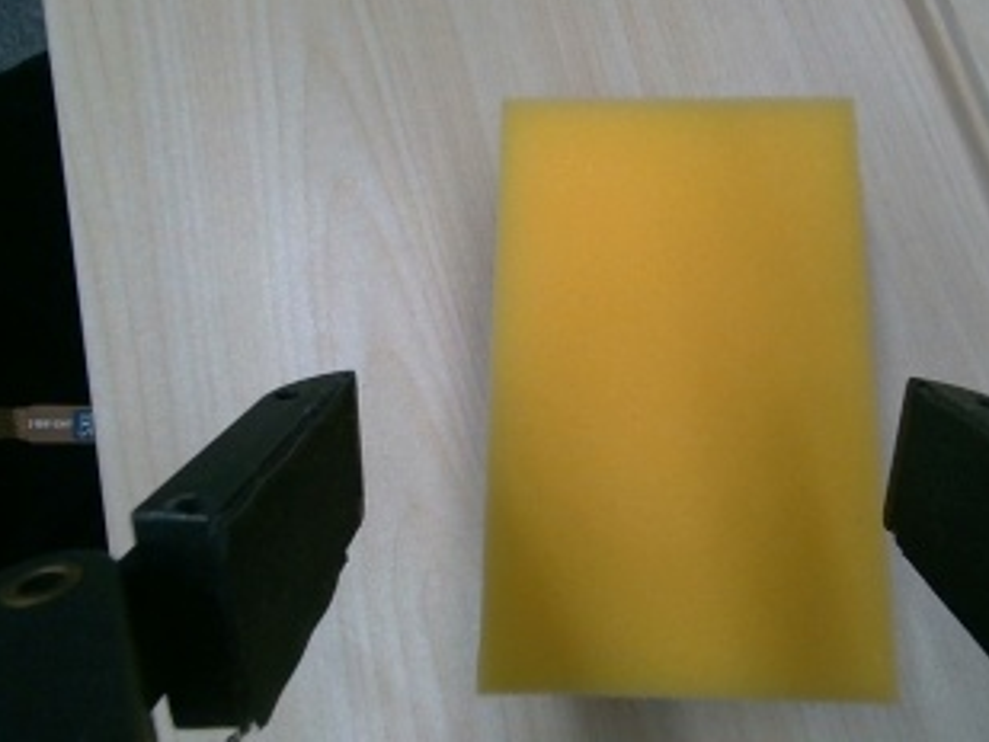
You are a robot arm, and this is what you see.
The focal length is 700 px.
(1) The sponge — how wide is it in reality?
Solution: Approx. 6.7 cm.
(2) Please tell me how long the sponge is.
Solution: Approx. 10.8 cm.
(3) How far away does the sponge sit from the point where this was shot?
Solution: Approx. 11.8 cm.
